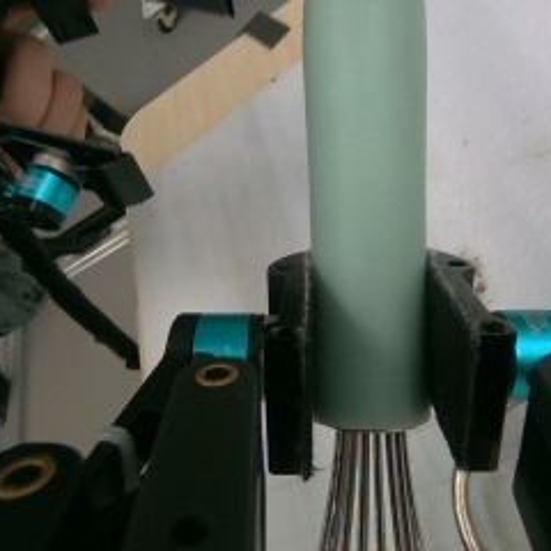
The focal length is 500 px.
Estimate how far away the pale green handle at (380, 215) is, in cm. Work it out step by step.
True span ≈ 1.8 cm
Edges: (314, 216), (424, 215)
Span in the image = √((424 - 314)² + (216 - 215)²) = 110 px
Distance = focal length · true span / span in the image = 500 · 1.8 / 110 = 8.2 cm
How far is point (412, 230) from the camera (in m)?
0.081
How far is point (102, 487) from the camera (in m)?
0.058
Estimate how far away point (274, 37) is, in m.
0.354
